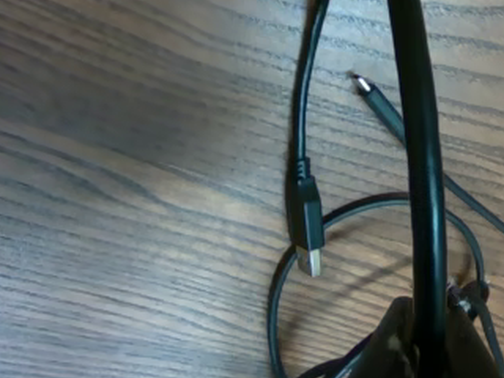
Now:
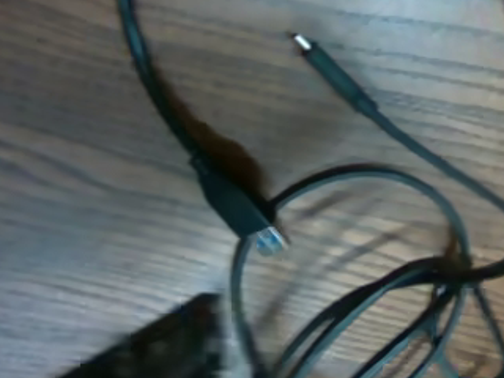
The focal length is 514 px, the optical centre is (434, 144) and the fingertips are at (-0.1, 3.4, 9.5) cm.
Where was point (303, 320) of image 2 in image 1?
[324, 335]
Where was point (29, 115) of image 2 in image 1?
[106, 136]
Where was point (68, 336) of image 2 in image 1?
[111, 345]
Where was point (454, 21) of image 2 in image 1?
[491, 71]
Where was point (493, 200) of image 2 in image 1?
out of view
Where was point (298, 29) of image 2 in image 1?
[359, 70]
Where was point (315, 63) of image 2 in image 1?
[372, 102]
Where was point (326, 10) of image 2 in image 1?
[385, 55]
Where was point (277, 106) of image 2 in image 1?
[332, 138]
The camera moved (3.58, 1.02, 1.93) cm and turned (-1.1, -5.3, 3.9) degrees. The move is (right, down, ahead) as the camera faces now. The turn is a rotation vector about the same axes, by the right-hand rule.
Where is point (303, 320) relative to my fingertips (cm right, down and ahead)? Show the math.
In image 1: (324, 335)
Lens distortion: small
Without the rotation = (324, 335) rotated by (1.1, 5.3, -3.9) degrees = (386, 327)
Parallax in x = 386 - 303 = 83 px
Pixels from centre = 386 - 434 = -48 px
Depth = (focal length * move right - pixels from centre * move ahead) / parallax = (514 * 3.58 - (-48) * 1.93) / 83 = (1840.12 - (-92.64)) / 83 = 1932.76 / 83 = 23.3 cm
Right of the camera = (x - centre x) * depth / focal length = (303 - 434) * 23.3 / 514 = -5.9 cm
Down from the camera = (y - centre y) * depth / focal length = (320 - 144) * 23.3 / 514 = 8.0 cm
From the fingertips = (right, down, depth) - fingertips = (-5.9, 8.0, 23.3) - (-0.1, 3.4, 9.5) = (-5.8, 4.6, 13.8) cm
If I closed now, would that point be between the fingertips? no
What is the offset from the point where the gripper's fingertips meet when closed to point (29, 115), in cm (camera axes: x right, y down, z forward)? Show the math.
In image 1: (106, 136)
Lens distortion: small
Without the rotation = (106, 136) rotated by (1.1, 5.3, -3.9) degrees = (169, 146)
Parallax in x = 169 - 29 = 140 px
Pixels from centre = 169 - 434 = -265 px
Depth = (focal length * move right - pixels from centre * move ahead) / parallax = (514 * 3.58 - (-265) * 1.93) / 140 = (1840.12 - (-511.45)) / 140 = 2351.57 / 140 = 16.8 cm
Right of the camera: about -13.5 cm
Down from the camera: about -0.9 cm
From the fingertips = (right, down, depth) - fingertips = (-13.5, -0.9, 16.8) - (-0.1, 3.4, 9.5) = (-13.4, -4.3, 7.3) cm
If I closed now, would that point be between the fingertips? no
